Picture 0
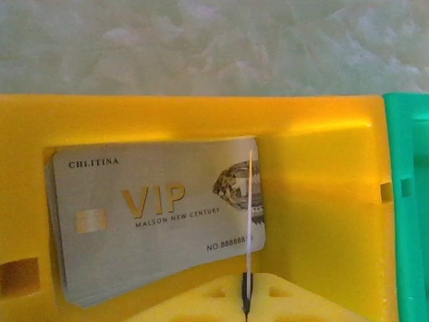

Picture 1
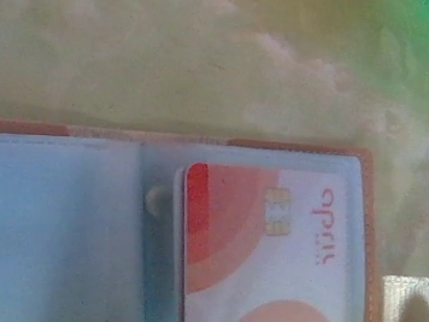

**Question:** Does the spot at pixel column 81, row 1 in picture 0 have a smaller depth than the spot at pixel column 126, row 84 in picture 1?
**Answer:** no

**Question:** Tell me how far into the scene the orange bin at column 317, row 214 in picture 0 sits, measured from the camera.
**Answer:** 15.2cm

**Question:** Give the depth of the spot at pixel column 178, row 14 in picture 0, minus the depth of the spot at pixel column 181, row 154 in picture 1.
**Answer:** 6.8cm

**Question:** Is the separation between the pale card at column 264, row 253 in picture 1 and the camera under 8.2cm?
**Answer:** no

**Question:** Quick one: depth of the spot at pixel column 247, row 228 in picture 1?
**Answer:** 10.7cm

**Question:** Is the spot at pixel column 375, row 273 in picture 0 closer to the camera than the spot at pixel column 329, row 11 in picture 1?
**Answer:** yes

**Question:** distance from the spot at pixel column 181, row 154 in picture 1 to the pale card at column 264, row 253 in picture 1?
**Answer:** 3.0cm

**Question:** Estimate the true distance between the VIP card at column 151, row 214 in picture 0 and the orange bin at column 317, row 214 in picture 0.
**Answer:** 7.0cm

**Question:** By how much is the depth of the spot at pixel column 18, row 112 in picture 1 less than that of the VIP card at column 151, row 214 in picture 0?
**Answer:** 6.3cm

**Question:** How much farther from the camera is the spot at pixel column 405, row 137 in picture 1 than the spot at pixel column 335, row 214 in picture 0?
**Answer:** 3.5cm

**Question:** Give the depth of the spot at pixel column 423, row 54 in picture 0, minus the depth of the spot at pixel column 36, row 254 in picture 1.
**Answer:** 18.8cm

